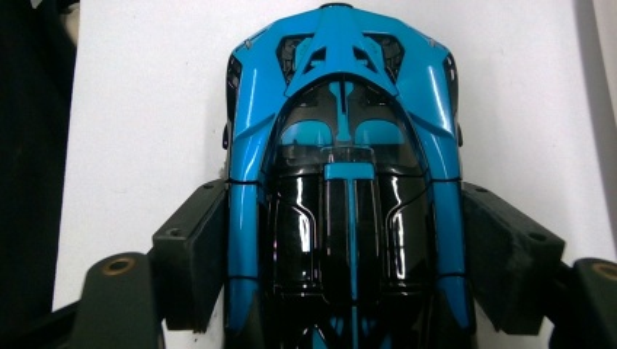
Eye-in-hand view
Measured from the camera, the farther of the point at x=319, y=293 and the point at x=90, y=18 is the point at x=90, y=18.
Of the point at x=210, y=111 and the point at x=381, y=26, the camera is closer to the point at x=381, y=26.
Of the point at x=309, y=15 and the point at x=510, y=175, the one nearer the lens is the point at x=309, y=15.
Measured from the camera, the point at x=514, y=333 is 2.6 in away.
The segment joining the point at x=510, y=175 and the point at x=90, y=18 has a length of 6.7 in.
